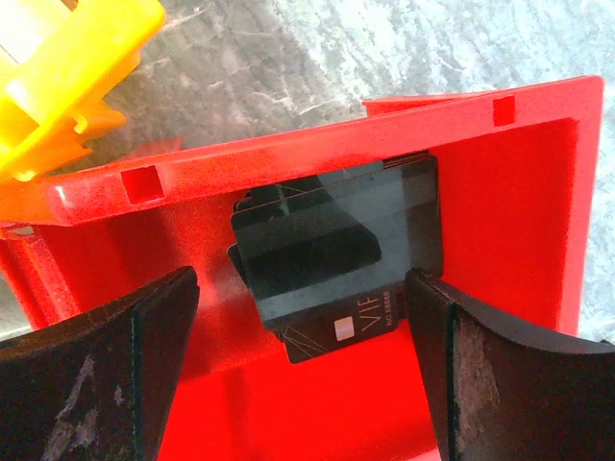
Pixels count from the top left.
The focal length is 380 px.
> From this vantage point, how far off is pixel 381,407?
14.9 cm.
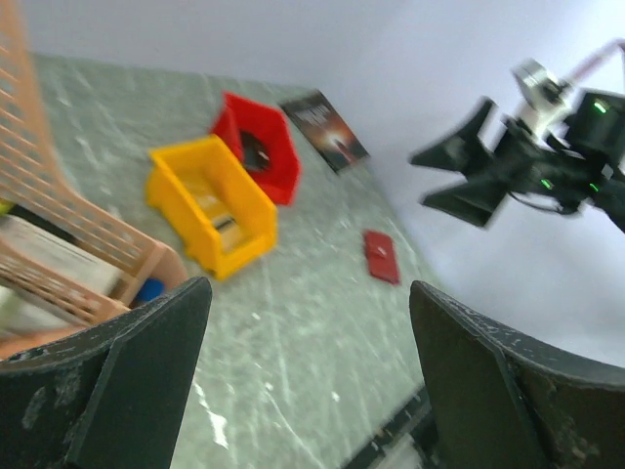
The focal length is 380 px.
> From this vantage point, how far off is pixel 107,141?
54.3 cm.
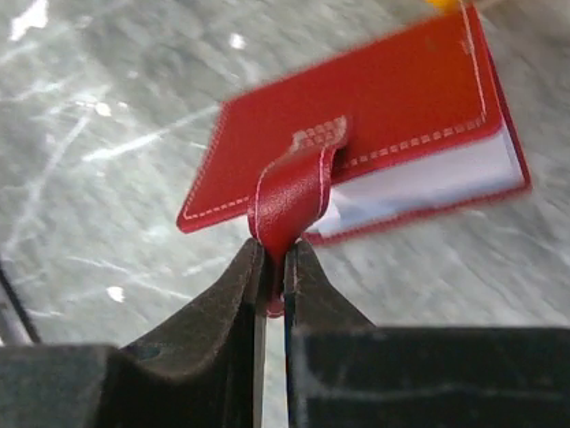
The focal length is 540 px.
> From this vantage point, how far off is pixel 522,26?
20.8 cm.
